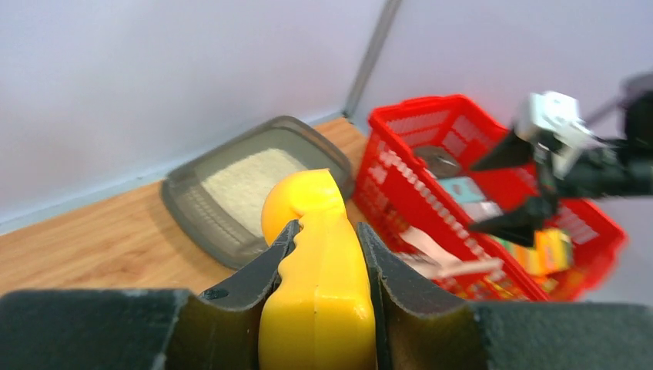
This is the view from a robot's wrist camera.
What distance is there between the surface at (x=34, y=53) and the surface at (x=48, y=100), in centimeters? Round it.
Answer: 7 cm
Quick one: depth of the surface at (x=48, y=100), in centimeters? Round it.
Answer: 46 cm
Quick check: how far is the surface at (x=309, y=100) from the surface at (x=373, y=259), in centimeters? Round it.
Answer: 85 cm
What is the depth value of the surface at (x=493, y=90), in centimeters? Round it.
Answer: 74 cm
Is it the surface at (x=289, y=216) or the surface at (x=309, y=100) that's farther from the camera?
Answer: the surface at (x=309, y=100)
Please report the distance between the lens and the surface at (x=34, y=53). In centimeters, please. Round it.
Answer: 41 cm
